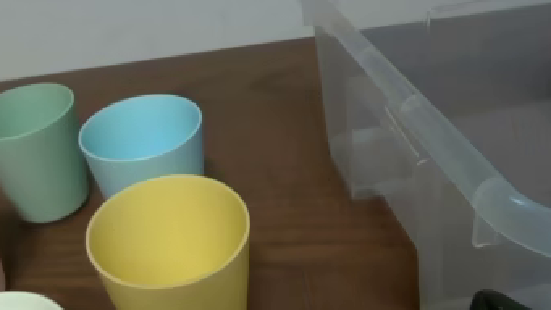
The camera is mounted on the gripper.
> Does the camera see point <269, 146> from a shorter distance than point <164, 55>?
Yes
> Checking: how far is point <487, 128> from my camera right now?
42.8 centimeters
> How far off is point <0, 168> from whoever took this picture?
33.1 centimeters
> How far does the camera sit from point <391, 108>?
21.9 centimeters
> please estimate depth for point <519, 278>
18.1 centimeters
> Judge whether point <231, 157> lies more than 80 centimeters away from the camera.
No
